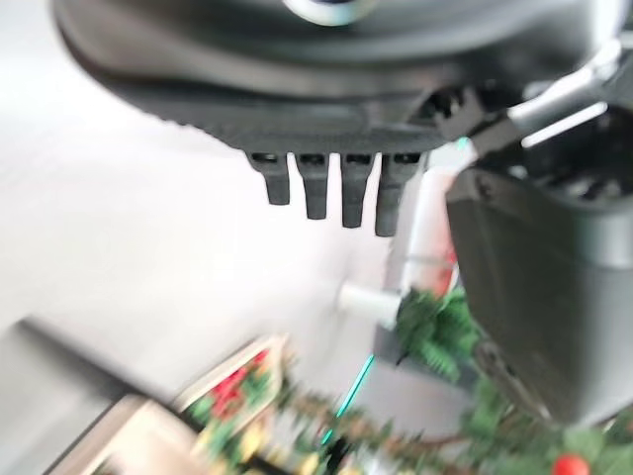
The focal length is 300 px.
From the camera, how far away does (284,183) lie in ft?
0.41

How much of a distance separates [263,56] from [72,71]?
2.464 ft

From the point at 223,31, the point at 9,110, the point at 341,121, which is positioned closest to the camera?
the point at 223,31

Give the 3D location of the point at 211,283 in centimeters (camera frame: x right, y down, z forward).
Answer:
(-40.0, 11.9, 99.8)

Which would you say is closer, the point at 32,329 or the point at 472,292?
the point at 472,292

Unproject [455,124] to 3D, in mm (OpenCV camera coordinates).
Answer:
(27, -27, 64)

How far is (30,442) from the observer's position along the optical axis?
58.8cm

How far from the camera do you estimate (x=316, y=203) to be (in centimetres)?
14.2

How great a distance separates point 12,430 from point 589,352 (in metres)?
0.89

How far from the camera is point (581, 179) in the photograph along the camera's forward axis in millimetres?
55

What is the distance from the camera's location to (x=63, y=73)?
53.9 cm

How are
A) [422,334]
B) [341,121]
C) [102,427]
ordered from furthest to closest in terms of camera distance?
1. [422,334]
2. [102,427]
3. [341,121]

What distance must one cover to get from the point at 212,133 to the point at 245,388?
115.0 cm

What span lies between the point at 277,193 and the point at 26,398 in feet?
2.59

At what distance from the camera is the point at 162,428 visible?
1.234 feet

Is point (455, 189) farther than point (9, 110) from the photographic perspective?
No

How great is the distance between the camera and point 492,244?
0.235 ft

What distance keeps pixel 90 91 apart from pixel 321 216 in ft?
2.29

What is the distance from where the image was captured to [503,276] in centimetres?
7.4

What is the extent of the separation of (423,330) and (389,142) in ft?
5.73

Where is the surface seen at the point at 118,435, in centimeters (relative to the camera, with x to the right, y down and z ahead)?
(-23.7, 20.9, 33.1)

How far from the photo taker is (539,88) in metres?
0.05

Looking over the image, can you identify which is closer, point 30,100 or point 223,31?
point 223,31
